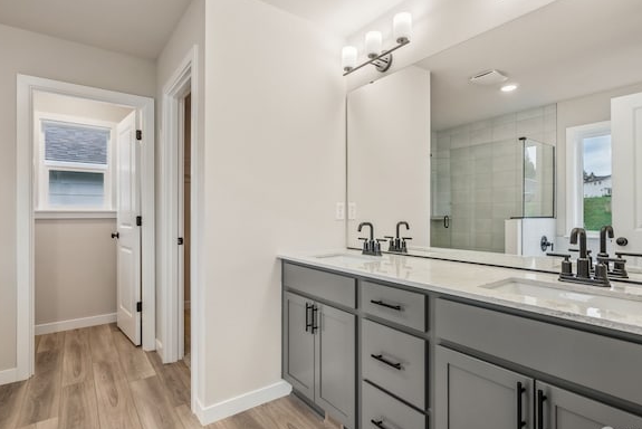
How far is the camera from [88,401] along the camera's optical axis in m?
2.11

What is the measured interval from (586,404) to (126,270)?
129 inches

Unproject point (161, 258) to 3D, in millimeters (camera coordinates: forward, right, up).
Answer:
(2707, -1255, -347)

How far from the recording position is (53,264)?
3.28 meters

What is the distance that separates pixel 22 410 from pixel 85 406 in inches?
13.4

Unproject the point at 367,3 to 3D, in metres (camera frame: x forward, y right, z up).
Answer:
(2.10, 0.29, 1.29)

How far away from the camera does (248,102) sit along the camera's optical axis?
6.67ft

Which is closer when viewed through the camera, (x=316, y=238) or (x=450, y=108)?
(x=450, y=108)

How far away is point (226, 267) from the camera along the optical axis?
1938 mm

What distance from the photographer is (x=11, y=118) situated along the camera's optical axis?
7.88 feet

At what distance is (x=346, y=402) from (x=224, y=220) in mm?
1135

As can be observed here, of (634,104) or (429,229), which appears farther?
(429,229)

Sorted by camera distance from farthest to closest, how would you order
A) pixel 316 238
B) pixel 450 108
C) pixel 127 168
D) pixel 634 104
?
pixel 127 168 → pixel 316 238 → pixel 450 108 → pixel 634 104

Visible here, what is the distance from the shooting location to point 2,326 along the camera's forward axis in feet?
7.79

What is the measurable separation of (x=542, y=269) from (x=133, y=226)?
2.92m

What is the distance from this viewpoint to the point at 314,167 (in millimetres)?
2330

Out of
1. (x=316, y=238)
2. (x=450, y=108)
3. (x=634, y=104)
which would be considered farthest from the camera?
(x=316, y=238)

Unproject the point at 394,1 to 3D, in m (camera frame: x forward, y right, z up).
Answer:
(2.07, 0.45, 1.29)

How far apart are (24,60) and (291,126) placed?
2.01 metres

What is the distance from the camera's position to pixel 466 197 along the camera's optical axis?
5.93 ft

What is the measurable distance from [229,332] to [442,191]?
144 cm

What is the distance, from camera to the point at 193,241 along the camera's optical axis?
6.57 ft
